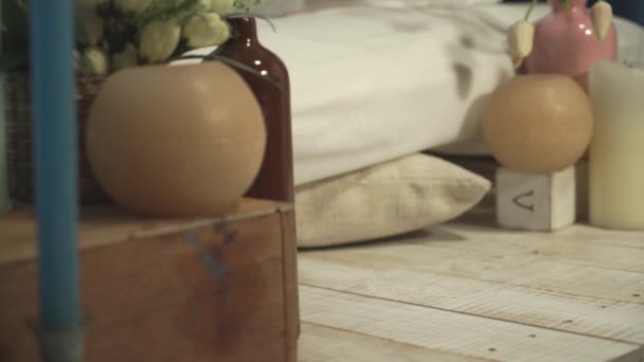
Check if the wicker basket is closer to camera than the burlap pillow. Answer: Yes
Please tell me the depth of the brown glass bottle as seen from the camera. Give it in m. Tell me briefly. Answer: 1.53 m or so.
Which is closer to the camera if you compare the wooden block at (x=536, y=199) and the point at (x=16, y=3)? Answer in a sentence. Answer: The nearer one is the point at (x=16, y=3).
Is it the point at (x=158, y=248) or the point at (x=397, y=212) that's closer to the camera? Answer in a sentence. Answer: That's the point at (x=158, y=248).
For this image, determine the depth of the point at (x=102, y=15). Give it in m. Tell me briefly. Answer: Around 1.41 m.
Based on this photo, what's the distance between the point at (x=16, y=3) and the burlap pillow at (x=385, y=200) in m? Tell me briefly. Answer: Somewhere around 0.75 m.
